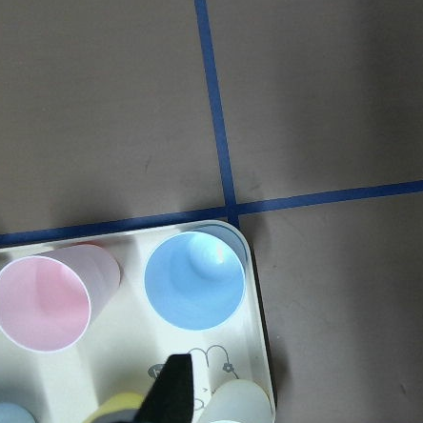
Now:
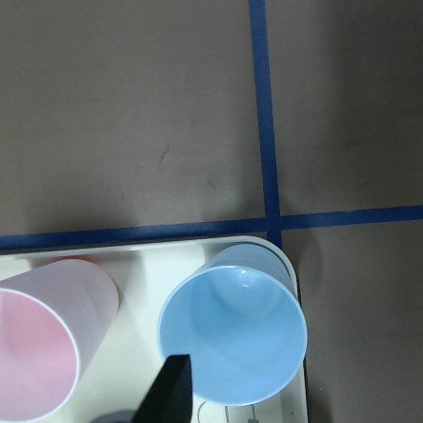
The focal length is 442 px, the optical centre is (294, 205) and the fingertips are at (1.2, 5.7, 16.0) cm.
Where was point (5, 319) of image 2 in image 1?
[38, 287]
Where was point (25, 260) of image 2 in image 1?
[50, 246]
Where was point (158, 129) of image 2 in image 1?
[142, 144]
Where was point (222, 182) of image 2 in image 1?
[191, 181]
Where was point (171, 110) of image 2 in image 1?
[151, 131]
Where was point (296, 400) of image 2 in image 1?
[258, 347]
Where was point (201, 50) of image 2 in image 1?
[169, 86]
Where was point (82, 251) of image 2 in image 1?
[92, 238]
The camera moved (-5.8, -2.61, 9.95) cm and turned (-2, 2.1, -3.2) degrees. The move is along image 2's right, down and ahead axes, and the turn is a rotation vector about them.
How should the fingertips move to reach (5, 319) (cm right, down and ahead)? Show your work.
In image 1: (38, 287)
Lens distortion: small
Without the rotation = (38, 287) rotated by (2, -2.1, 3.2) degrees = (13, 258)
Parallax in y = 258 - 319 = -61 px
Pixels from centre = 258 - 205 = 53 px
Depth = (focal length * move down - pixels from centre * move ahead) / parallax = (442 * (-2.61) - 53 * 9.95) / (-61) = (-1153.62 - 527.35) / (-61) = -1680.97 / (-61) = 27.6 cm
Right of the camera = (x - centre x) * depth / focal length = (5 - 294) * 27.6 / 442 = -18.0 cm
Down from the camera = (y - centre y) * depth / focal length = (319 - 205) * 27.6 / 442 = 7.1 cm
From the fingertips = (right, down, depth) - fingertips = (-18.0, 7.1, 27.6) - (1.2, 5.7, 16.0) = (-19.2, 1.4, 11.6) cm
Would closing now pinch that exact spot? no
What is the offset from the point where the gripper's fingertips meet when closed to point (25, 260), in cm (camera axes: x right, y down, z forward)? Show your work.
In image 1: (50, 246)
Lens distortion: small
Without the rotation = (50, 246) rotated by (2, -2.1, 3.2) degrees = (27, 217)
Parallax in y = 217 - 260 = -43 px
Pixels from centre = 217 - 205 = 12 px
Depth = (focal length * move down - pixels from centre * move ahead) / parallax = (442 * (-2.61) - 12 * 9.95) / (-43) = (-1153.62 - 119.4) / (-43) = -1273.02 / (-43) = 29.6 cm
Right of the camera = (x - centre x) * depth / focal length = (25 - 294) * 29.6 / 442 = -18.0 cm
Down from the camera = (y - centre y) * depth / focal length = (260 - 205) * 29.6 / 442 = 3.7 cm
From the fingertips = (right, down, depth) - fingertips = (-18.0, 3.7, 29.6) - (1.2, 5.7, 16.0) = (-19.2, -2.0, 13.6) cm
Would closing now pinch that exact spot? no
